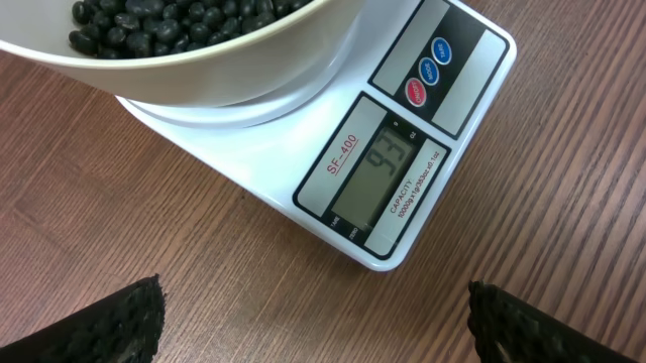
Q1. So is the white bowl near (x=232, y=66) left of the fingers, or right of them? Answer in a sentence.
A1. For alignment with the white bowl near (x=232, y=66), the direction of travel is left.

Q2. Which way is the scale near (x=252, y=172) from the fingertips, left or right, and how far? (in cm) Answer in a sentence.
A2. The horizontal offset in the image from the tool tip to the scale near (x=252, y=172) is 3cm to the left.

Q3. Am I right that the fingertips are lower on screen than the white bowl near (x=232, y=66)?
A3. Yes.

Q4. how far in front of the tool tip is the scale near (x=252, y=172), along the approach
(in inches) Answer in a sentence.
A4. The along-axis distance from the fingertips to the scale near (x=252, y=172) works out to 3in.

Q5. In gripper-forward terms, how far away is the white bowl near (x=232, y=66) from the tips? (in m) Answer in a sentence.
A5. Looking down the gripper's axis, the fingertips are behind the white bowl near (x=232, y=66) by 0.03m.

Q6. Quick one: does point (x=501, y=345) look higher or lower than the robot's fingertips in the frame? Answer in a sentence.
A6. In the frame, point (x=501, y=345) appears lower than the robot's fingertips.

